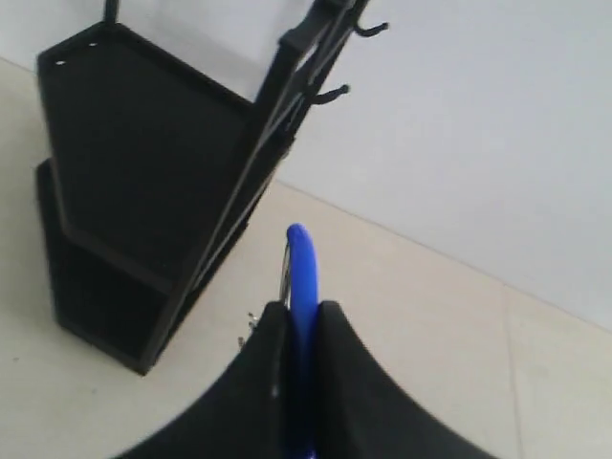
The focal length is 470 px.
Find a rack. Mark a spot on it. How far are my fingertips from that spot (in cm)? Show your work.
Where the fingertips would meet: at (302, 334), depth: about 12.0 cm
Rack: at (144, 183), depth: about 39.6 cm
Ahead = object depth - fingertip depth = 39.6 - 12.0 = 27.6 cm
Right of the fingertips: about -13.3 cm
Down from the fingertips: about -5.4 cm
Total distance = sqrt(ahead^2 + right^2 + down^2) = sqrt(27.6^2 + (-13.3)^2 + (-5.4)^2) = 31.1 cm
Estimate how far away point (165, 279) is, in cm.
34.6
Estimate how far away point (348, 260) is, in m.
0.668
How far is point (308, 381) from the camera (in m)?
0.101
